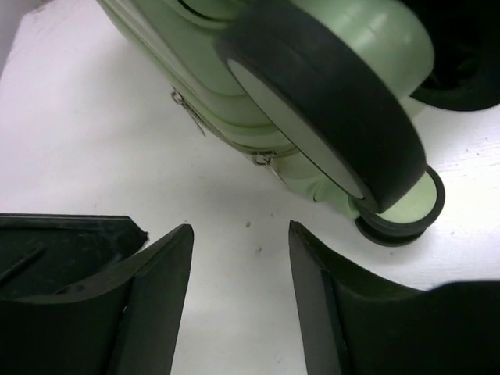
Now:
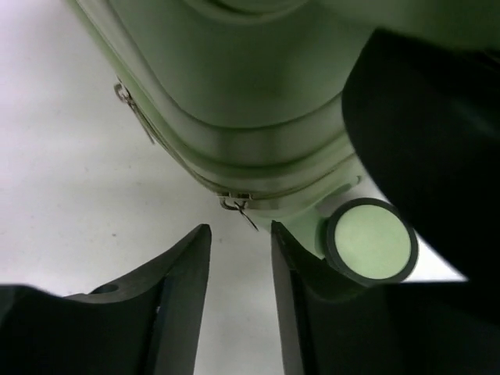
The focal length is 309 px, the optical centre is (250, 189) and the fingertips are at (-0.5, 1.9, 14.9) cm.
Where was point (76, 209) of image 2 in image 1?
[155, 204]
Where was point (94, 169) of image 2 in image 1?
[165, 171]
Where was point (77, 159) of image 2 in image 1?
[152, 165]
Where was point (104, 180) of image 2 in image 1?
[173, 179]
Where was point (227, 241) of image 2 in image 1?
[278, 213]
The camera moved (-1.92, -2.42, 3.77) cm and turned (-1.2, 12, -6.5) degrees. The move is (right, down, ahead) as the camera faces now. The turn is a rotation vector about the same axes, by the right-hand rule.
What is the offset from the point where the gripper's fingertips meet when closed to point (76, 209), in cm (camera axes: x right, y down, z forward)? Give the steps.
Same point in image 1: (155, 204)
Lens distortion: small
Corrected for the turn = (155, 204) rotated by (1.2, -12, 6.5) degrees = (77, 183)
Disparity in y = 183 - 209 = -26 px
Pixels from centre = 183 - 189 = -6 px
Depth = (focal length * move down - pixels from centre * move ahead) / disparity = (309 * (-2.42) - (-6) * 3.77) / (-26) = (-747.78 - (-22.62)) / (-26) = -725.16 / (-26) = 27.9 cm
Right of the camera = (x - centre x) * depth / focal length = (76 - 250) * 27.9 / 309 = -15.7 cm
Down from the camera = (y - centre y) * depth / focal length = (209 - 189) * 27.9 / 309 = 1.8 cm
From the fingertips = (right, down, depth) - fingertips = (-15.7, 1.8, 27.9) - (-0.5, 1.9, 14.9) = (-15.2, -0.1, 13.0) cm
Is that point where the fingertips would close? no
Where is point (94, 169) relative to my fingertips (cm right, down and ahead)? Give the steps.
Same point in image 1: (165, 171)
Lens distortion: small
Corrected for the turn = (165, 171) rotated by (1.2, -12, 6.5) degrees = (93, 148)
Disparity in y = 148 - 169 = -21 px
Pixels from centre = 148 - 189 = -41 px
Depth = (focal length * move down - pixels from centre * move ahead) / disparity = (309 * (-2.42) - (-41) * 3.77) / (-21) = (-747.78 - (-154.57)) / (-21) = -593.21 / (-21) = 28.2 cm
Right of the camera = (x - centre x) * depth / focal length = (94 - 250) * 28.2 / 309 = -14.2 cm
Down from the camera = (y - centre y) * depth / focal length = (169 - 189) * 28.2 / 309 = -1.8 cm
From the fingertips = (right, down, depth) - fingertips = (-14.2, -1.8, 28.2) - (-0.5, 1.9, 14.9) = (-13.7, -3.7, 13.3) cm
Is that point where the fingertips would close? no
